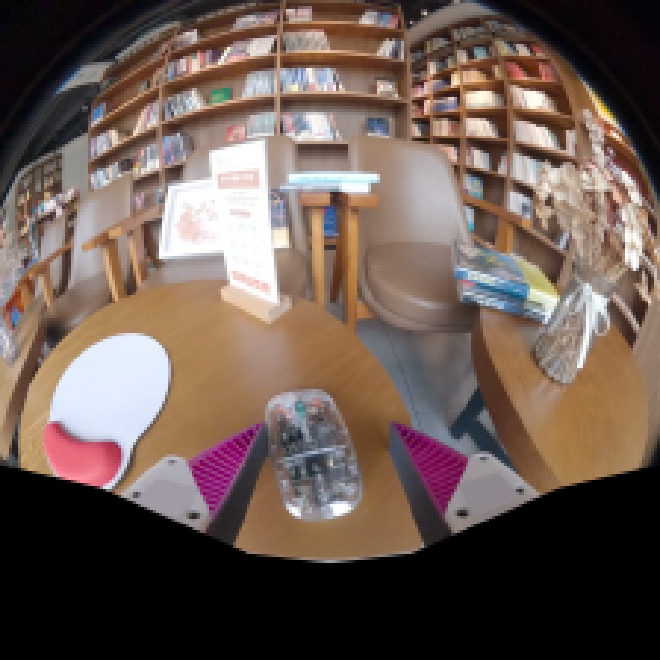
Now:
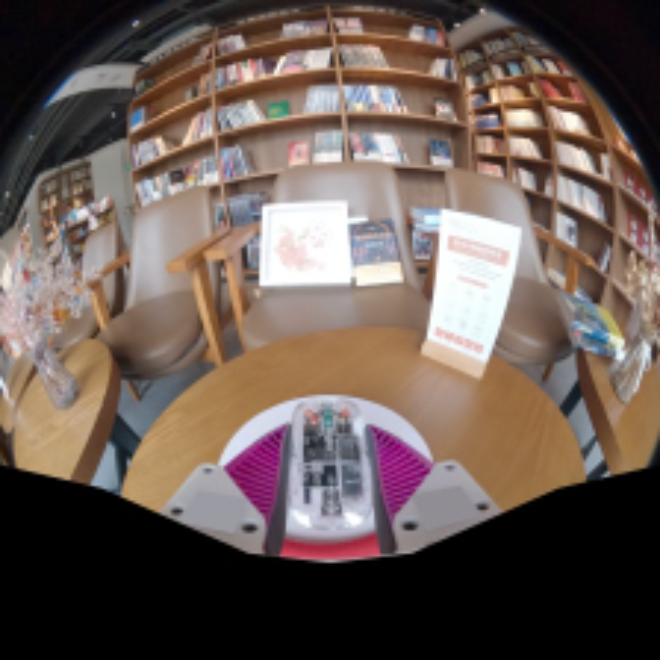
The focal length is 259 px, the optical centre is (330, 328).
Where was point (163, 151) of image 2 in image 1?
[115, 142]
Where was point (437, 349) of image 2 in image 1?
[234, 293]
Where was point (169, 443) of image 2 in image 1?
[47, 373]
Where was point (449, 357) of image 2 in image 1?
[244, 301]
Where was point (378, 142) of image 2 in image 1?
[310, 122]
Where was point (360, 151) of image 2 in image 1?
[293, 131]
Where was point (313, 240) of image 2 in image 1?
[208, 213]
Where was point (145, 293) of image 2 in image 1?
[82, 273]
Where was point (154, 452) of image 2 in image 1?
[40, 380]
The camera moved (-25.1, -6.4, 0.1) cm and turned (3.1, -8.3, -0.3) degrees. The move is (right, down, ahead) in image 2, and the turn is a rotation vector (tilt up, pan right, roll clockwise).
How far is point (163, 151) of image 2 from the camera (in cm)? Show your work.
Match in image 1: (115, 142)
Lens distortion: too large to triangulate
Depth by eye ≈ 131.4 cm
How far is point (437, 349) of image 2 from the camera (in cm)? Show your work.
Match in image 1: (234, 293)
Lens distortion: too large to triangulate
Depth by eye ≈ 37.4 cm
